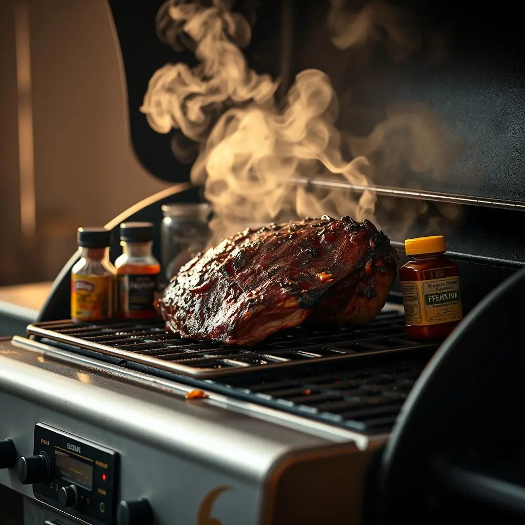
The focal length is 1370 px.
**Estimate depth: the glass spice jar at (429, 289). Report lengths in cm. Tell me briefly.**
I'd estimate 140 centimeters.

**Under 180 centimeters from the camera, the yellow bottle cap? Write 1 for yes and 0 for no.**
1

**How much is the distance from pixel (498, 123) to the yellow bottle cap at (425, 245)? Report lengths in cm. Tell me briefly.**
~19 centimeters

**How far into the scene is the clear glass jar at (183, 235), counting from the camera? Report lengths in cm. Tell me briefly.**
The depth is 171 centimeters.

